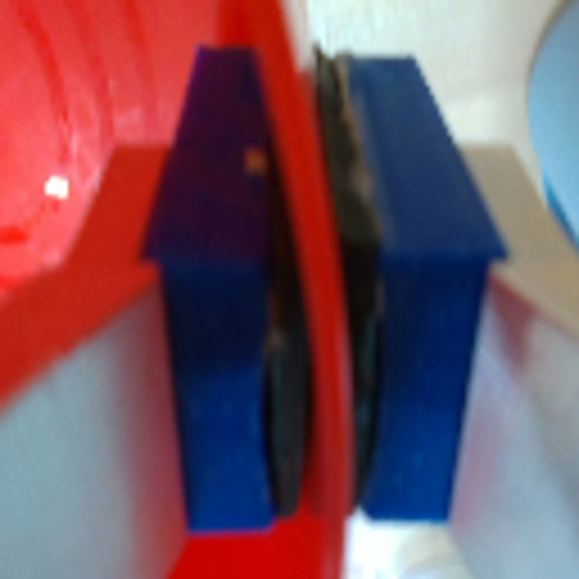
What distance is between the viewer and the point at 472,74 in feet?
0.914

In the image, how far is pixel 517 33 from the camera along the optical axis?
270 mm

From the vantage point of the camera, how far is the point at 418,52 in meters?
0.271

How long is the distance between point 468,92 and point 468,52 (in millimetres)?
16

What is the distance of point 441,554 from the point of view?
14.60 inches

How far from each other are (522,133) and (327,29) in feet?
0.372

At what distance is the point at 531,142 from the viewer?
297mm

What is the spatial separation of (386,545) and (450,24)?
0.873 ft

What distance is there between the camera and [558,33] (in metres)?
0.266

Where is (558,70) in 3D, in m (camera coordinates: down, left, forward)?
(-0.076, -0.125, 0.263)

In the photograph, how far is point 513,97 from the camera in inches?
11.23

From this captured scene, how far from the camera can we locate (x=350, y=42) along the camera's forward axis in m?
0.267

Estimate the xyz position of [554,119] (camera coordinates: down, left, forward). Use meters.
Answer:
(-0.059, -0.124, 0.265)

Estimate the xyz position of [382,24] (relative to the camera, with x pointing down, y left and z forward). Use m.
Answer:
(-0.093, -0.043, 0.264)

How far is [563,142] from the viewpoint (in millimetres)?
259
